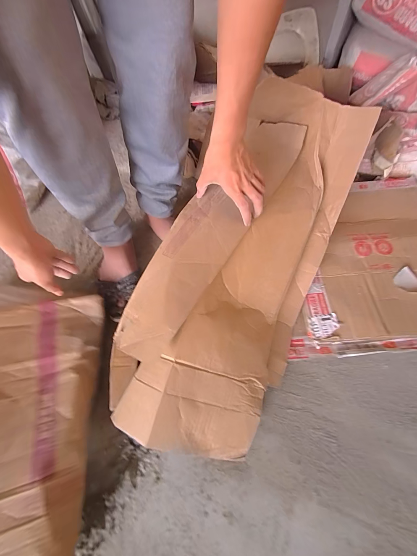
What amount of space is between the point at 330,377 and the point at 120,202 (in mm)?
552

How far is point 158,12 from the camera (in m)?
0.291

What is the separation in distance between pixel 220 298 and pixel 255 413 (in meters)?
0.201

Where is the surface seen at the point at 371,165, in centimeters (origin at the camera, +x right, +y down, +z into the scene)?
(47.4, -32.8, 71.1)

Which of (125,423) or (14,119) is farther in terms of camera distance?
(125,423)

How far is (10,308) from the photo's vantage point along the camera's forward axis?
477 mm

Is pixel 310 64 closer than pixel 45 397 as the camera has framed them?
No

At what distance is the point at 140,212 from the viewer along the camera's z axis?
764 mm

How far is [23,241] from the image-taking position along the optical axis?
353 mm

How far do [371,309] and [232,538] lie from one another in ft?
1.528

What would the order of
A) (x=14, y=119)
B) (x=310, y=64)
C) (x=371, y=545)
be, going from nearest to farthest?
1. (x=14, y=119)
2. (x=371, y=545)
3. (x=310, y=64)

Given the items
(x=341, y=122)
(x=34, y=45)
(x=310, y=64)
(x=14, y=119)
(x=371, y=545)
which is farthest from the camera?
(x=310, y=64)

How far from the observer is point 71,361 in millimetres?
464

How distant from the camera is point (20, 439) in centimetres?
39.9

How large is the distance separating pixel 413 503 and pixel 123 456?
1.575 ft

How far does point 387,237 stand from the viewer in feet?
1.903

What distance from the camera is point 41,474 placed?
366mm

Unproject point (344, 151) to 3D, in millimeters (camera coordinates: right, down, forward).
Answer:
(276, -257, 498)

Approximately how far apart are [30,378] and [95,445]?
0.172 meters

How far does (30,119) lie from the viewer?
31.1 cm

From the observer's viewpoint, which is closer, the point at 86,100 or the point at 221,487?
the point at 86,100

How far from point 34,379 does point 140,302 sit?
252 millimetres

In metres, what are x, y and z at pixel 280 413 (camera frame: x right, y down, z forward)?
(0.131, 0.247, 0.440)
